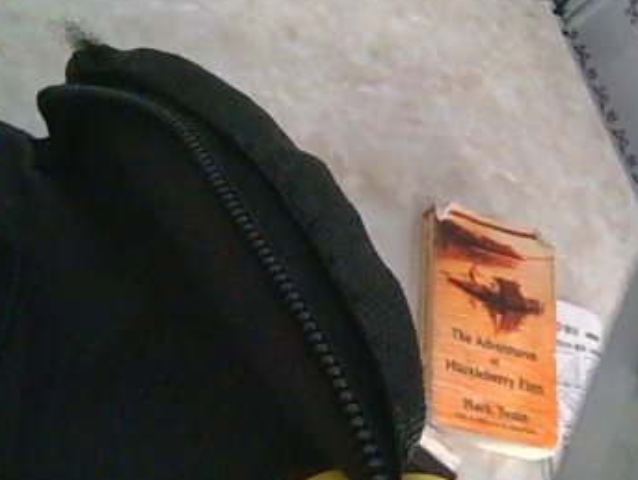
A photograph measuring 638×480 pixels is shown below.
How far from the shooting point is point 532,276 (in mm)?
555

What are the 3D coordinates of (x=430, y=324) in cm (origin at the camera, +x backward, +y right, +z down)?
(-50.4, 7.8, 5.9)

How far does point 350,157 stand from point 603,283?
0.894ft

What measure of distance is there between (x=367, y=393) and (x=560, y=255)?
0.580 metres

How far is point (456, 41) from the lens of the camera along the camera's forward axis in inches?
27.00

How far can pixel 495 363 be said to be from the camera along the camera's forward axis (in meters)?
0.508

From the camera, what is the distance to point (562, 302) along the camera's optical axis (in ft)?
1.987

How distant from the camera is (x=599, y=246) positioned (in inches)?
26.33

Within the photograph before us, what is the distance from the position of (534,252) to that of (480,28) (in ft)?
0.871

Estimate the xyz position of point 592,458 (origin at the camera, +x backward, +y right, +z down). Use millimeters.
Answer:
(-198, 76, 61)

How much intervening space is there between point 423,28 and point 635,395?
526 millimetres

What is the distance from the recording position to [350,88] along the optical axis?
584mm

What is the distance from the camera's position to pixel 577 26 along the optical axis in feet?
2.852

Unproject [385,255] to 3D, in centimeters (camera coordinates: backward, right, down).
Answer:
(-52.9, 4.9, 1.1)

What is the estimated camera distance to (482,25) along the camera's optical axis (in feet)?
2.362

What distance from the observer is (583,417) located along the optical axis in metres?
0.203

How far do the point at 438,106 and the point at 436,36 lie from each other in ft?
0.275
